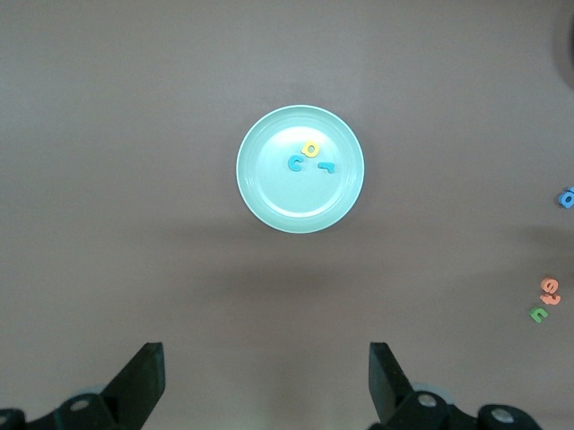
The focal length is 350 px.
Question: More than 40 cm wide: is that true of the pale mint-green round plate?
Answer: no

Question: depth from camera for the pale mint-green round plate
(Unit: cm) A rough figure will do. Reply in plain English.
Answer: The photo places the pale mint-green round plate at a depth of 55 cm.

